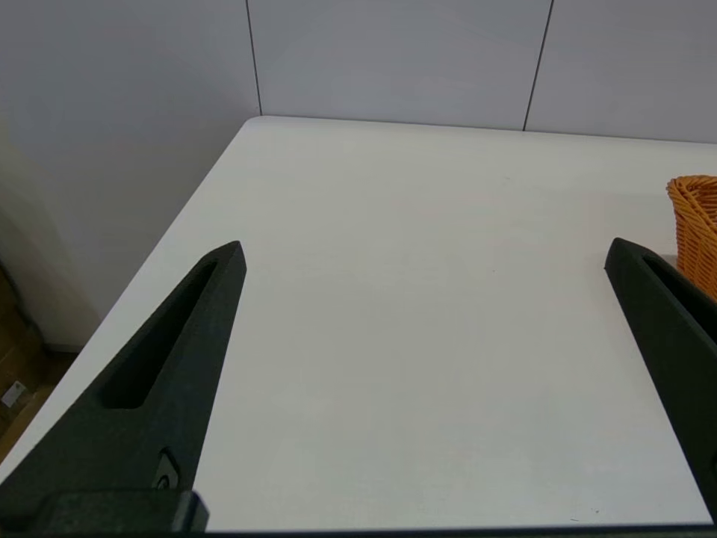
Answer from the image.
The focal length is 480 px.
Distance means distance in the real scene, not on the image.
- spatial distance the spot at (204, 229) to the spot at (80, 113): 425 mm.
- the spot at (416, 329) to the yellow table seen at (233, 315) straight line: Not in this picture.
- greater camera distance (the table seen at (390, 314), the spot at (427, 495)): The table seen at (390, 314).
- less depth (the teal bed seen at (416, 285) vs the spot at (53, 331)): Not in this picture.
